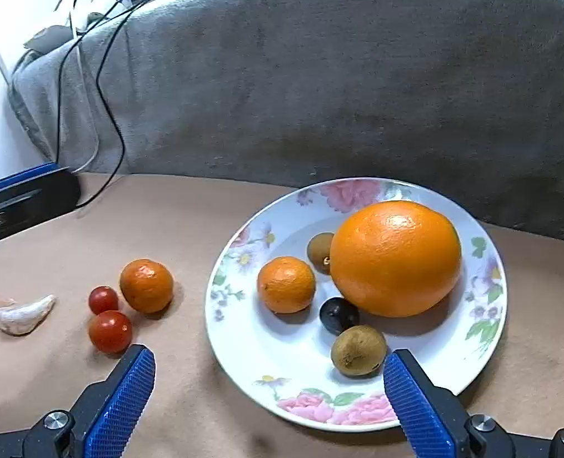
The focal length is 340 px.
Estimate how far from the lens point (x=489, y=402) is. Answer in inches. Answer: approx. 5.7 in
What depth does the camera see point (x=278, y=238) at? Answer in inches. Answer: approx. 9.6 in
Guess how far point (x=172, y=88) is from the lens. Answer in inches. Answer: approx. 11.2 in
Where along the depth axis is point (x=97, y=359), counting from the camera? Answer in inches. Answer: approx. 8.5 in
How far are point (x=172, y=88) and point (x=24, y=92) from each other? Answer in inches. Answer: approx. 11.5 in
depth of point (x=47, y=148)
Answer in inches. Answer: approx. 17.5 in
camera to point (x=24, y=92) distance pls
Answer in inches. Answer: approx. 14.3 in
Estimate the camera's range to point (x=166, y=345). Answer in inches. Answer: approx. 8.6 in
